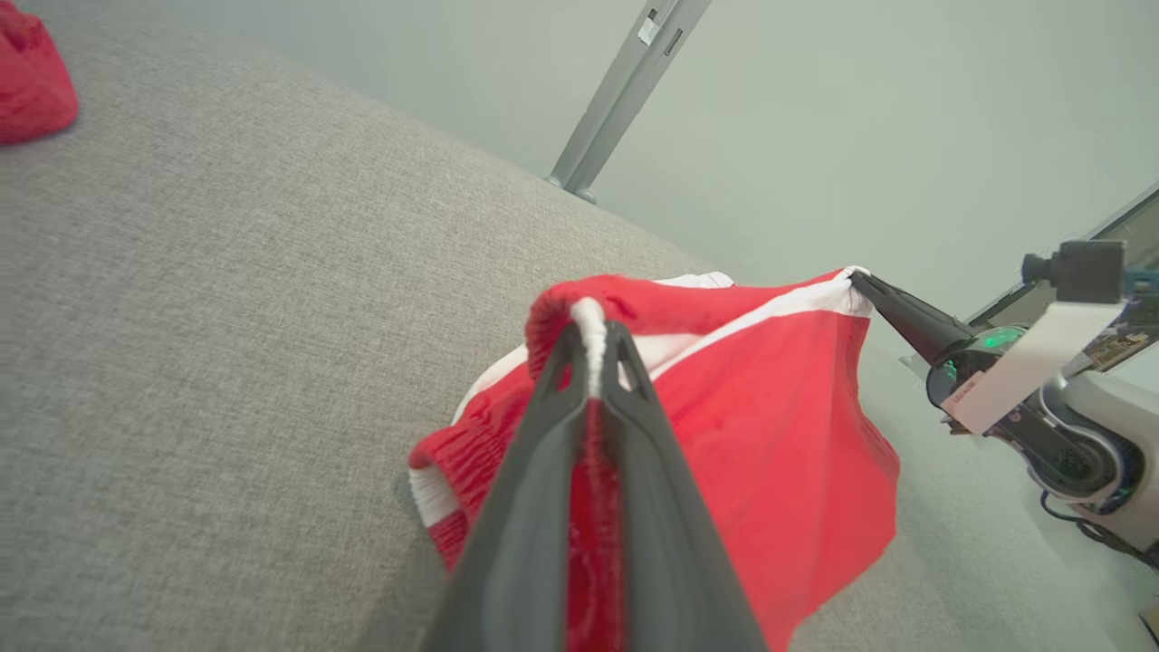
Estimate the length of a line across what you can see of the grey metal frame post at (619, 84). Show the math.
Physical span ≈ 6.7 cm
Opposite edges: (605, 76), (646, 100)
Span in the image = √((646 - 605)² + (100 - 76)²) = 48 px
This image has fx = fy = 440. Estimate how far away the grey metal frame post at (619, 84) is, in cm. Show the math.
Distance = focal length · physical span / span in the image = 440 · 6.7 / 48 = 61.4 cm
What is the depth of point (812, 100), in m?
0.66
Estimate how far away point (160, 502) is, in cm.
11.0
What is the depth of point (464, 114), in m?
0.62
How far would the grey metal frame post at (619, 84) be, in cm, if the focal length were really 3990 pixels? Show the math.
Distance = focal length · physical span / span in the image = 3990 · 6.7 / 48 = 556.9 cm
